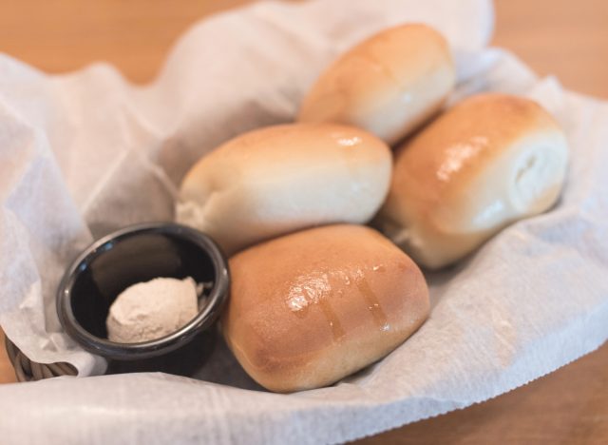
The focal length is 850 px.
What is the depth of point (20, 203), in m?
0.29
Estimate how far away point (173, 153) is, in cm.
35.9
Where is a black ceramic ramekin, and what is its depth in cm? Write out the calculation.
Pixel: (135, 268)
Edges: (59, 314), (222, 255)
Size in the image = √((222 − 59)² + (314 − 255)²) = 173 px
True size ≈ 6.3 cm
Depth = focal length × true size / size in the image = 850 × 6.3 / 173 = 31.0 cm
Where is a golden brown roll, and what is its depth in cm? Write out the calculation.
Pixel: (285, 183)
Edges: (177, 205), (391, 160)
Size in the image = √((391 − 177)² + (205 − 160)²) = 219 px
True size ≈ 8.0 cm
Depth = focal length × true size / size in the image = 850 × 8.0 / 219 = 31.1 cm
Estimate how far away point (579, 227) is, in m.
0.31
